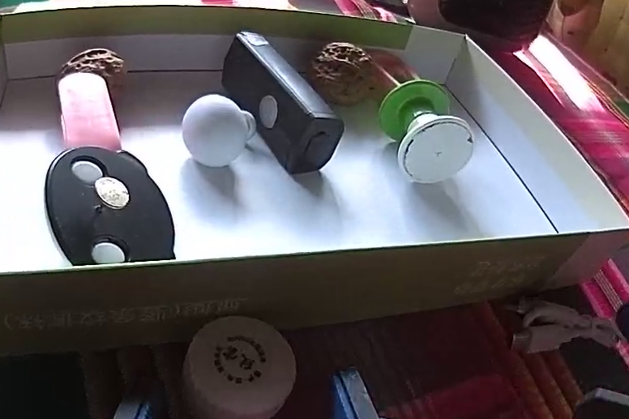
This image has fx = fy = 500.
<question>Tell me the width of the white ball located at (215, 125) in the real world.</question>
<answer>2.4 centimeters</answer>
<question>Identify the one closer to the camera: the white ball located at (215, 125) or the black oval remote located at (107, 212).</question>
<answer>The black oval remote</answer>
